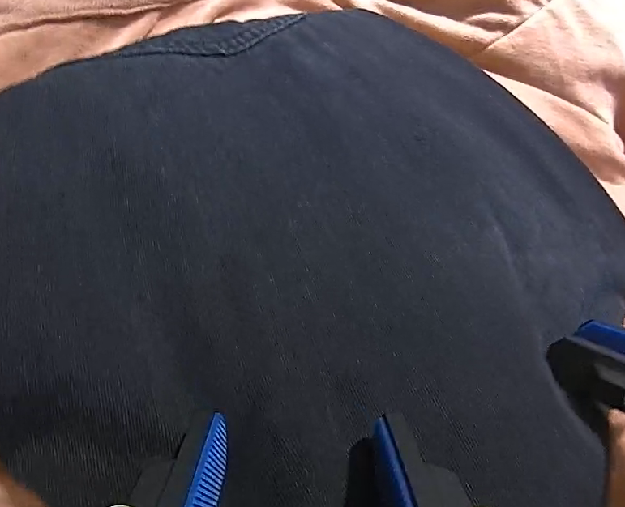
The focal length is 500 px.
Prompt: Could you tell me how far apart the surface at (539, 322) and the surface at (80, 160) really are? Use centimetres. Format: JSON
Response: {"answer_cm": 17.0}

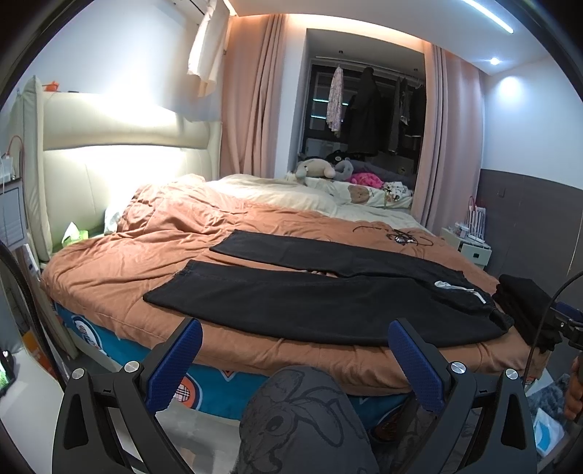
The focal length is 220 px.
Prompt: Could you tell me how far apart the surface at (208, 93) and the surface at (437, 159) really are? Use centimetres. Format: JSON
Response: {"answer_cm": 192.7}

